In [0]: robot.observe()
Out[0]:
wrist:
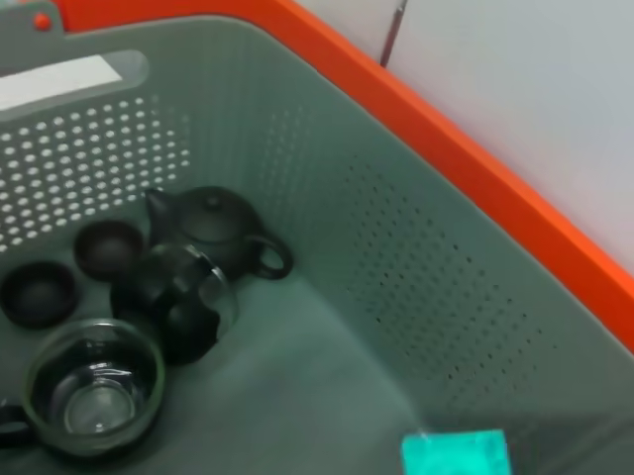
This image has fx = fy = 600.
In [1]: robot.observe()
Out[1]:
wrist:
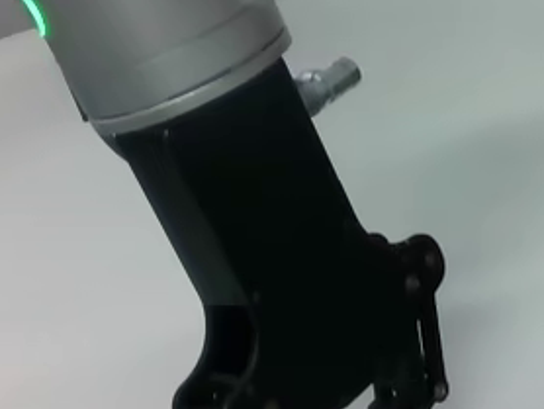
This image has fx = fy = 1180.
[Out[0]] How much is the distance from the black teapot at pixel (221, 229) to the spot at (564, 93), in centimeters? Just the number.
23.3

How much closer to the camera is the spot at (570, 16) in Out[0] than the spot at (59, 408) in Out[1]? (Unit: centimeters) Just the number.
19.6

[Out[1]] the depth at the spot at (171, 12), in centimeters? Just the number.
26.2

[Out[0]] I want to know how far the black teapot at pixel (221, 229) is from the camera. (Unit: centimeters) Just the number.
41.0

